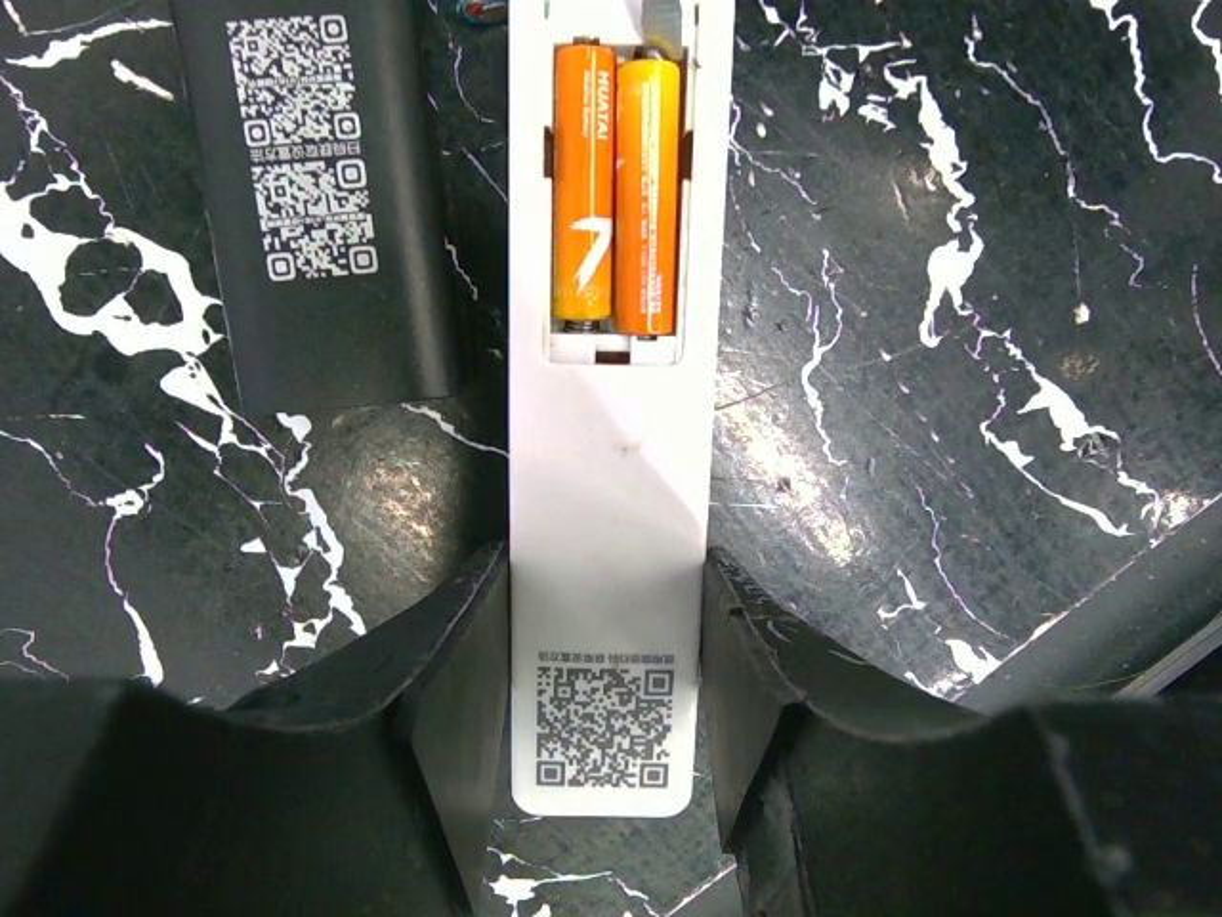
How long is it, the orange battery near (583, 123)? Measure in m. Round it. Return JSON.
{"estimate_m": 0.04}
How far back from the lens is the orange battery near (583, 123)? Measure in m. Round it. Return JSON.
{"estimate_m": 0.12}
